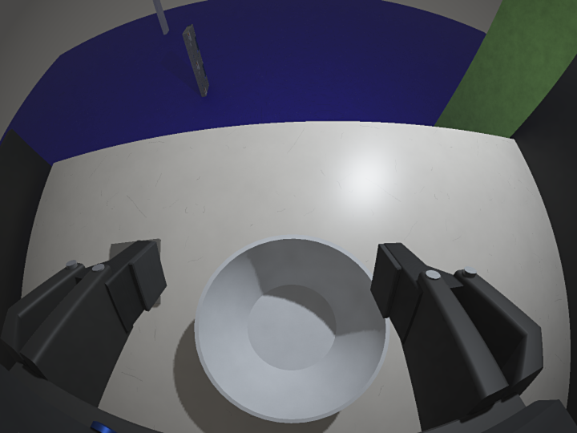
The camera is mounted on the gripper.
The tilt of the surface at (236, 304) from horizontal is 53°.
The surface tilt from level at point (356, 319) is 54°.
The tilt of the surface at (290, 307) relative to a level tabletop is 0°.
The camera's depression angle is 67°.
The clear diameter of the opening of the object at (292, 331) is 162 millimeters.
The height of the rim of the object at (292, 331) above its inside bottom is 52 millimeters.
